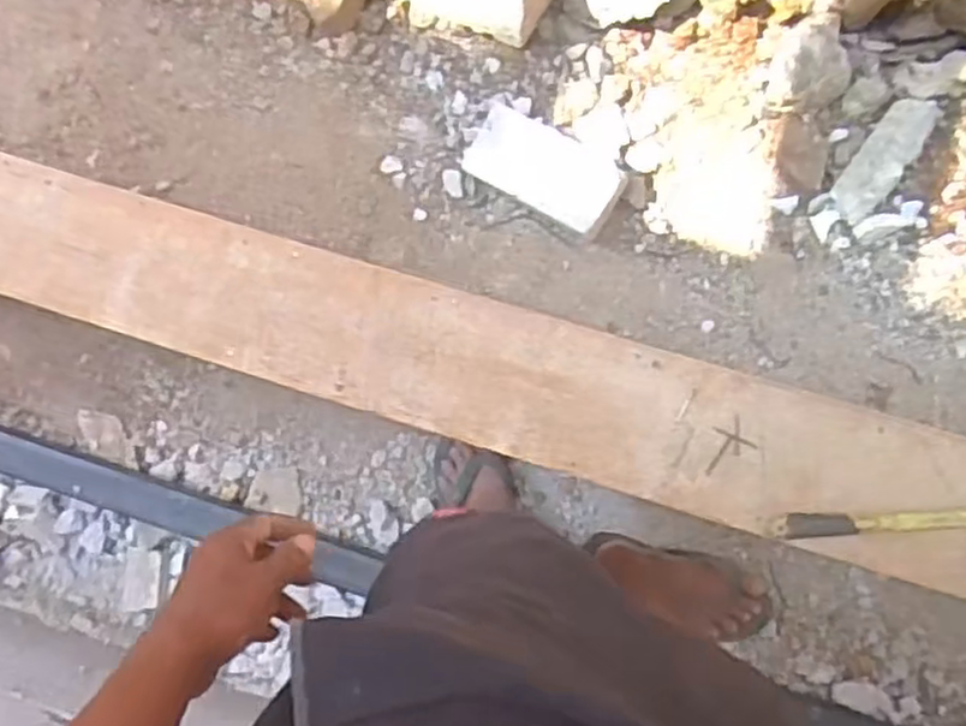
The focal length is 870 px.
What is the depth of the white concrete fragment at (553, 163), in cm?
114.7
